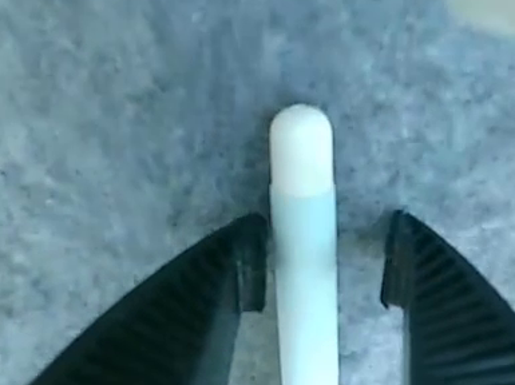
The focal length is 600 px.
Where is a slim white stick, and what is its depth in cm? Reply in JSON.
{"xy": [301, 133], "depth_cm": 11.3}
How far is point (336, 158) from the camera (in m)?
0.121
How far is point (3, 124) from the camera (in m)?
0.119
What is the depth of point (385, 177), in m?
0.122
